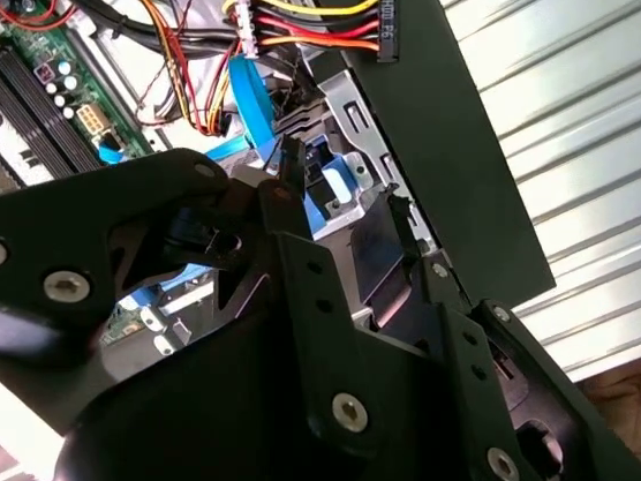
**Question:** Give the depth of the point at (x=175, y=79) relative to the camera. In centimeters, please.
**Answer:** 25.0 centimeters

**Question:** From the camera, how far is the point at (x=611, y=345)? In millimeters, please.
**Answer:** 425 millimeters

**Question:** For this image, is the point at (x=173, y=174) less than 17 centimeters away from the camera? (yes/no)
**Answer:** Yes

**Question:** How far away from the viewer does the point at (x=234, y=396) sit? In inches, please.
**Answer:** 2.6 inches

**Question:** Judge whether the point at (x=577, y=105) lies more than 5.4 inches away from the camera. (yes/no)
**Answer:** Yes

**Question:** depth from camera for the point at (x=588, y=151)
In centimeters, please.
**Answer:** 35.1 centimeters

